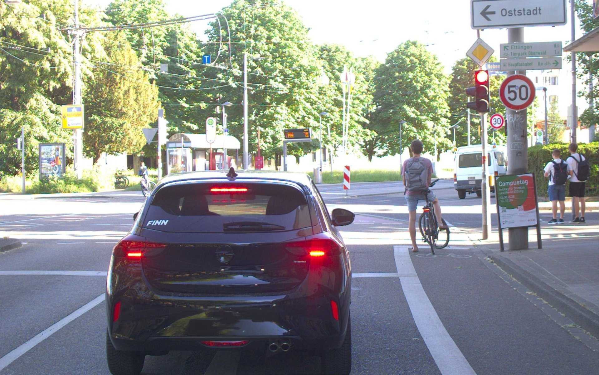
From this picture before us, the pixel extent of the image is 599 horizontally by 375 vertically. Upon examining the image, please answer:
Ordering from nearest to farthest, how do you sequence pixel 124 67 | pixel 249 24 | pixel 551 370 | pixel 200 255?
pixel 200 255 < pixel 551 370 < pixel 124 67 < pixel 249 24

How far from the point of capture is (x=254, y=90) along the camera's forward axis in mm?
75025

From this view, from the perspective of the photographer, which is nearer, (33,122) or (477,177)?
(477,177)

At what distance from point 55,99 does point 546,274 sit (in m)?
50.4

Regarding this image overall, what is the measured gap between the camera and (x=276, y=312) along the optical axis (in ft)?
22.8

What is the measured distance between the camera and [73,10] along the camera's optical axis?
60297mm

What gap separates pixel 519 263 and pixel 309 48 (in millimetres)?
62265

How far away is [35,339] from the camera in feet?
29.7

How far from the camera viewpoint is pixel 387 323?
10.1m

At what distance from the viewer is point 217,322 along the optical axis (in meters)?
6.90

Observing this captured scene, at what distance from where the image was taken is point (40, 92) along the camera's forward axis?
6016cm

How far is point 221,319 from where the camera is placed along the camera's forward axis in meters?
6.87

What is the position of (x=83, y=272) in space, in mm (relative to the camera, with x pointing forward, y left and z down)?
(14485, 2900, 1190)

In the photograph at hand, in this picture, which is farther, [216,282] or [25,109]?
[25,109]

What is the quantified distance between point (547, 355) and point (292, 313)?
8.48ft

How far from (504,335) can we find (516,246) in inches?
396

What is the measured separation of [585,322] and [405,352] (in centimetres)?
220

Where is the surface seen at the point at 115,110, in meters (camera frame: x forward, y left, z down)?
(63.37, 10.76, -4.30)

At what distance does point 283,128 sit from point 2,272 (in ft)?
204

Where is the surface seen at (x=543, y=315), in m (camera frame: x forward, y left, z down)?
(10.66, -2.45, 1.30)

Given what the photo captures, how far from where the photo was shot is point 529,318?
1043cm

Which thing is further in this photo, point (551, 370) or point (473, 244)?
point (473, 244)

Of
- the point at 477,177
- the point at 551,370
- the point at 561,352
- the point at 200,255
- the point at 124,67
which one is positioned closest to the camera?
the point at 200,255
